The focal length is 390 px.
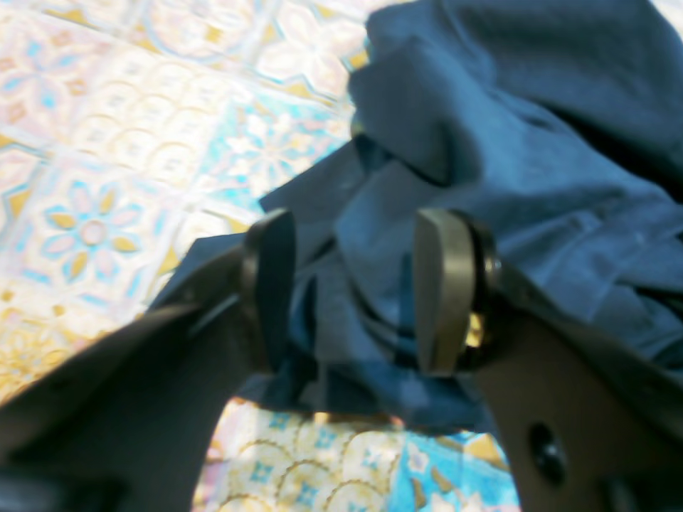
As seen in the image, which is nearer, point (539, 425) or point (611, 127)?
point (539, 425)

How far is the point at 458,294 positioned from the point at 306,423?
16.8cm

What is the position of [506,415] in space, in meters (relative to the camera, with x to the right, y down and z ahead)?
(0.036, 0.035, 0.082)

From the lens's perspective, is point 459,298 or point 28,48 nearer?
point 459,298

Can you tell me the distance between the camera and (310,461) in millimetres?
215

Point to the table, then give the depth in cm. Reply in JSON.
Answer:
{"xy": [47, 143], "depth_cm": 27.2}

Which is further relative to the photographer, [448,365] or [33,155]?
[33,155]

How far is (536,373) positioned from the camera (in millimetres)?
71

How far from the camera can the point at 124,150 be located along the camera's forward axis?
269 mm

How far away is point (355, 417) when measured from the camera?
8.66 inches

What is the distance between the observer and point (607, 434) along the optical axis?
5.3cm

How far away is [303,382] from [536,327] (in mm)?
164

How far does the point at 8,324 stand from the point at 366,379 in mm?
215

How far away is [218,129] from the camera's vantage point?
10.73 inches

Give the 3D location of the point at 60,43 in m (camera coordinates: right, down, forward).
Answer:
(-0.204, -0.155, 0.295)

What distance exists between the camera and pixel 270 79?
28.3 centimetres

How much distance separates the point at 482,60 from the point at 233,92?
0.17 m

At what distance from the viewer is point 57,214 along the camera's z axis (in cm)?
25.8

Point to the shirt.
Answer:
[545,143]
